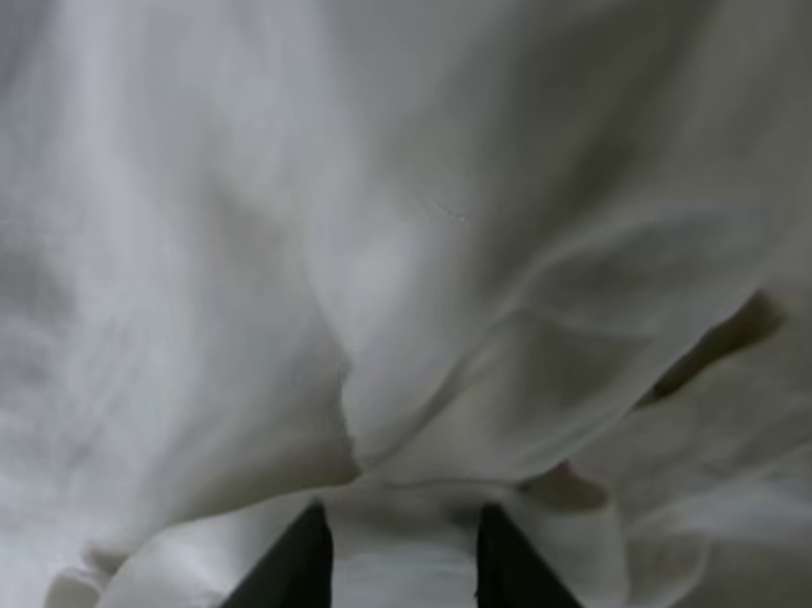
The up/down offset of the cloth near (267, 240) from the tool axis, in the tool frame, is 1.8 inches up.
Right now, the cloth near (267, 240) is 2.0 inches from the gripper tips.
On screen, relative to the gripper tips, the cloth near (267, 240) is higher.
